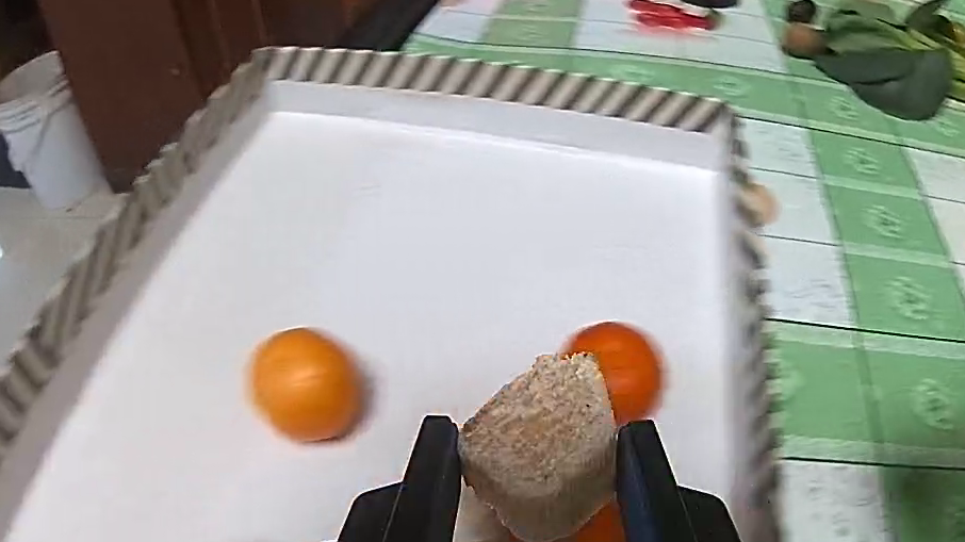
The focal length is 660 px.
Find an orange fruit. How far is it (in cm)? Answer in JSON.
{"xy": [304, 379], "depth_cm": 17.1}
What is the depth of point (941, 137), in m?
0.326
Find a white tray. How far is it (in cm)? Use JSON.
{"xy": [445, 216], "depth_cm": 25.8}
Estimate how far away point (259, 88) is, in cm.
28.3
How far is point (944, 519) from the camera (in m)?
0.172
